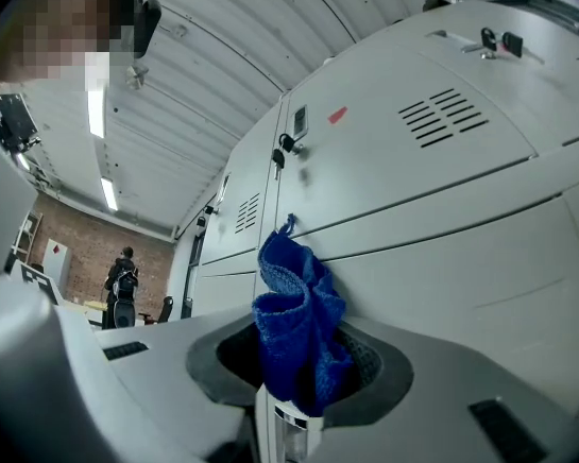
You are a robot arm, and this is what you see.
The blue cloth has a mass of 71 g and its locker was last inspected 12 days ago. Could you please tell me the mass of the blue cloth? The blue cloth has a mass of 71 g.
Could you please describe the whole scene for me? The view is tilted, with a blue cloth held between gripper jaws in the foreground and pale metal lockers with vents and hanging keys beside it. A ribbed white ceiling with bright strip lights runs overhead. In the background, a person in dark clothing stands near a brick wall.
What is the distance between the spot at pixel column 382, row 228 and the spot at pixel column 307, row 266, measured point to point, in cm? 6.3 cm
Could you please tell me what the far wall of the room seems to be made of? The far wall seems to be made of brick.
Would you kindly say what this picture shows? A gripper is holding a crumpled blue cloth in front of a row of pale lockers with keys in their locks.
What distance is the blue cloth seen at column 299, row 330 from the camera at, in cm? 6.6 cm
